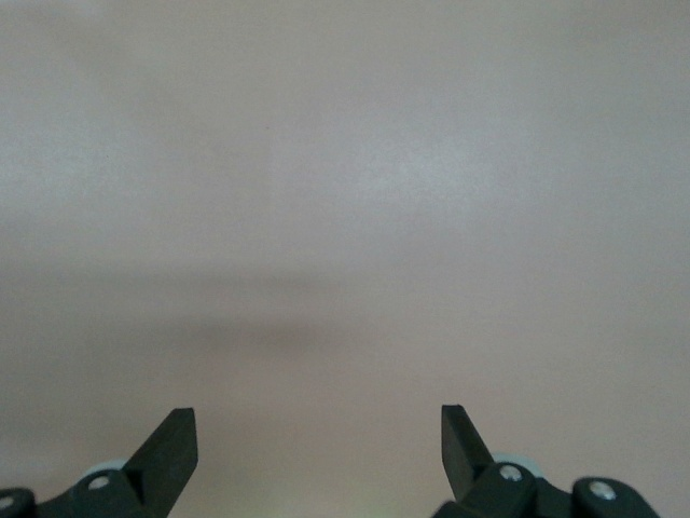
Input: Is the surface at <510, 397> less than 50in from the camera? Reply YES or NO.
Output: YES
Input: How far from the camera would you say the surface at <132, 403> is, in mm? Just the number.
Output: 665
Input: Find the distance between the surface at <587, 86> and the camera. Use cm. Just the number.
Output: 61.0
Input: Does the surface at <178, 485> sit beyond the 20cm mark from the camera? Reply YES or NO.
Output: NO
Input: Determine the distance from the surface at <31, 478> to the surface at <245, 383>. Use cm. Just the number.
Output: 39.1
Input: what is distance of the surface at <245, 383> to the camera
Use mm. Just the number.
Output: 661
